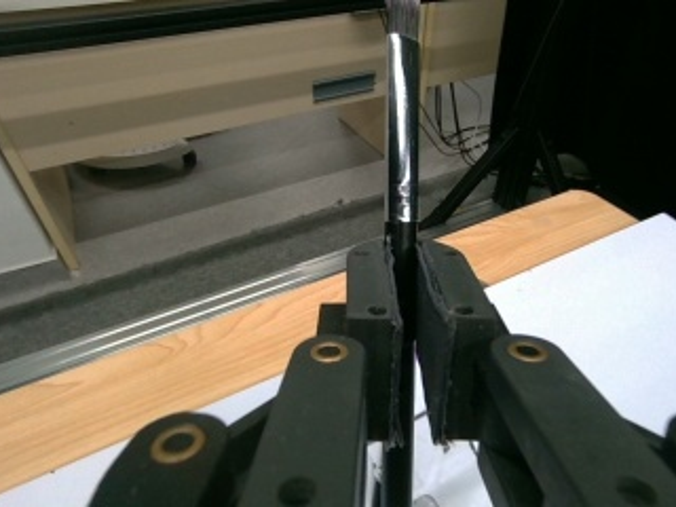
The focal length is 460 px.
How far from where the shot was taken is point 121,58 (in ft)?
3.632

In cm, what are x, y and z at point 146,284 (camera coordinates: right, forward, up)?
(-54.6, 133.5, -8.8)

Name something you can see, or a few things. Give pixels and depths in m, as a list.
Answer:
- black-handled brush [402,159]: 0.102 m

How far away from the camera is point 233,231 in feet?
4.947

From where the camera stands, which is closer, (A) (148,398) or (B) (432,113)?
(A) (148,398)

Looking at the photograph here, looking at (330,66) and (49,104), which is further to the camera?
(330,66)

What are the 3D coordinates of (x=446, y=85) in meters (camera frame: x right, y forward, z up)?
(0.421, 1.750, 0.648)

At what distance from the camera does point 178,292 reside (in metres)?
1.310

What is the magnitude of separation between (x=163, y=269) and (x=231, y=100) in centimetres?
53.0

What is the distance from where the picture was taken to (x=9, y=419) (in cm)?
34.2

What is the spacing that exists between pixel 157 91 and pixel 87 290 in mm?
588

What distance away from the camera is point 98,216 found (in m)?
1.584

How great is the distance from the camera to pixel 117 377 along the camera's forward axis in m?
0.368

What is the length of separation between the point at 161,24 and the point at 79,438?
69.6cm

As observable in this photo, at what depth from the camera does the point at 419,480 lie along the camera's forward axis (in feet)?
0.919

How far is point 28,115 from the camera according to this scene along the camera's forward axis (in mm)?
1095

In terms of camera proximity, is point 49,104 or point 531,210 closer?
point 531,210

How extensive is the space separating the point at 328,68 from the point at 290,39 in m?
0.154
